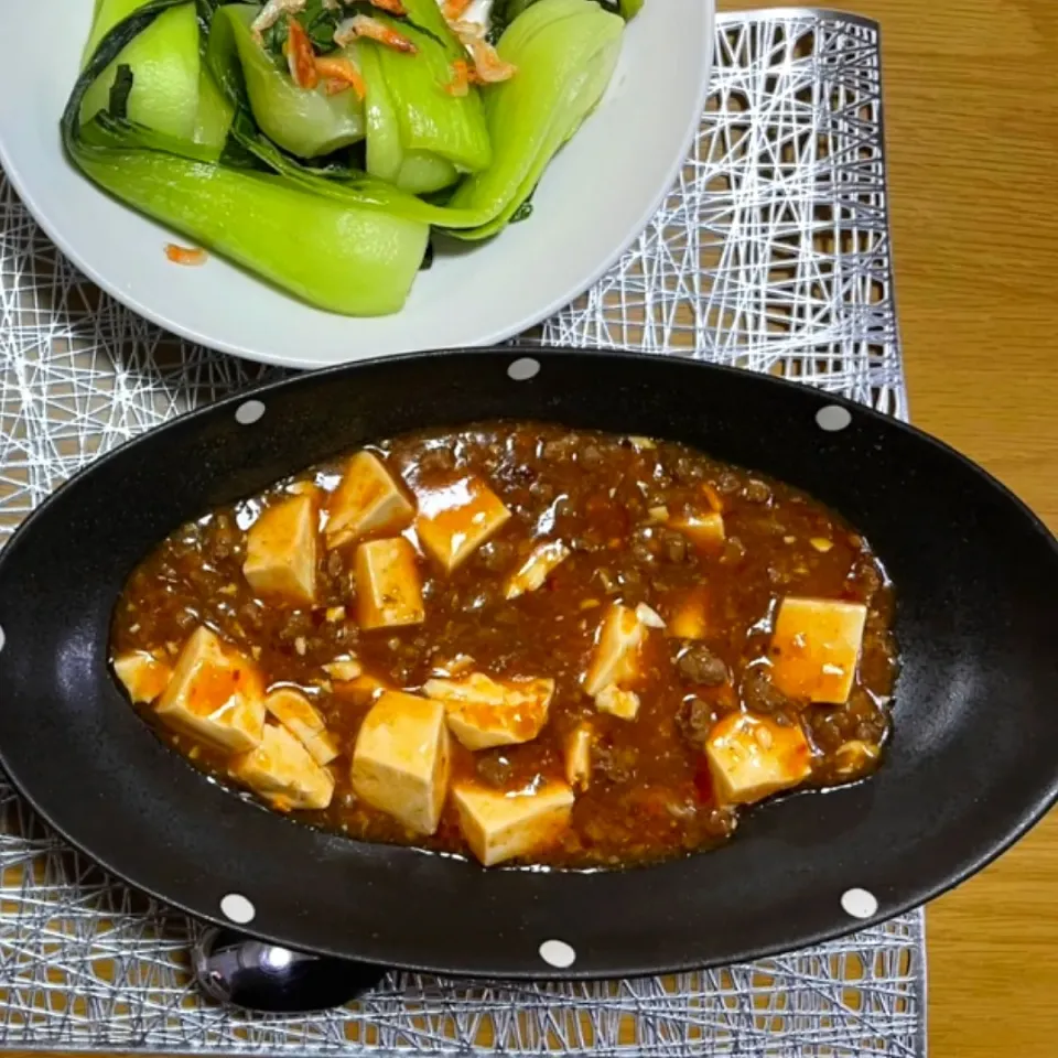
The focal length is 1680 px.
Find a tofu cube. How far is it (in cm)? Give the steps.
Location: (403, 759)
Edges: (397, 691), (412, 830)
Span in pixels = √((412 − 397)² + (830 − 691)²) = 140 px
Real span ≈ 3.6 cm
Depth = focal length × real span ÷ span in pixels = 1680 × 3.6 ÷ 140 = 43.2 cm
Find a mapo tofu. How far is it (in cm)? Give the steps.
Location: (519, 648)
Edges: (117, 637), (894, 654)
Span in pixels = √((894 − 117)² + (654 − 637)²) = 777 px
Real span ≈ 20.8 cm
Depth = focal length × real span ÷ span in pixels = 1680 × 20.8 ÷ 777 = 45.0 cm
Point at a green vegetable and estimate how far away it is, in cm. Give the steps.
Location: (273, 230)
Edges: (85, 158), (412, 280)
Span in pixels = √((412 − 85)² + (280 − 158)²) = 349 px
Real span ≈ 9.3 cm
Depth = focal length × real span ÷ span in pixels = 1680 × 9.3 ÷ 349 = 44.8 cm
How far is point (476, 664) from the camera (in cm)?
44.6
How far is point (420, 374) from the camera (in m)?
0.439
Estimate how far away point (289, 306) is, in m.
0.454
